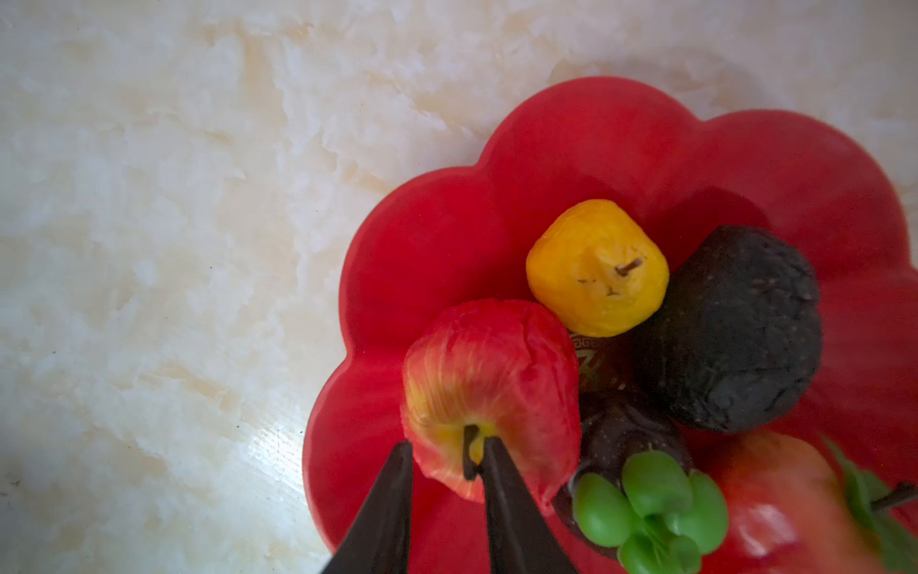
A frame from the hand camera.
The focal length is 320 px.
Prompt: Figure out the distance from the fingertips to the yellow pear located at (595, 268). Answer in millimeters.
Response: 81 mm

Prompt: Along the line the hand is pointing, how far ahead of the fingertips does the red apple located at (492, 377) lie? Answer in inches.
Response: 0.6 in

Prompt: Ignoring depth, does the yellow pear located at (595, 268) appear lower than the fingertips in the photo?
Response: no

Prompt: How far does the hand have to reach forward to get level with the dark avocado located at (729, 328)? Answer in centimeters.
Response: 3.4 cm

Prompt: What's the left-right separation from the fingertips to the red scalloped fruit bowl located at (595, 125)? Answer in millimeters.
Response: right by 58 mm

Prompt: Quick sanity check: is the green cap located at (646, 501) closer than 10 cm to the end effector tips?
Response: yes

